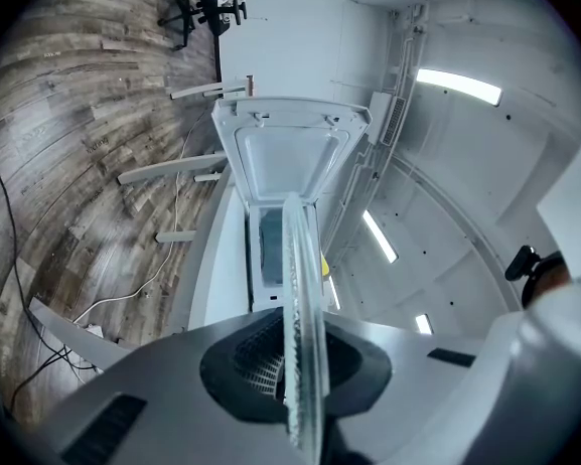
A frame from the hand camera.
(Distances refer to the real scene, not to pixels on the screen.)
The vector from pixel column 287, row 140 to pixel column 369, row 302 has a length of 4.67 metres.
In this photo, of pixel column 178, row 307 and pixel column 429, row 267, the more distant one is pixel column 429, row 267.
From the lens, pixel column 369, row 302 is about 3.76 metres away.
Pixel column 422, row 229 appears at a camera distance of 2.28 metres.
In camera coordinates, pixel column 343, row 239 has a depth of 4.54 metres.
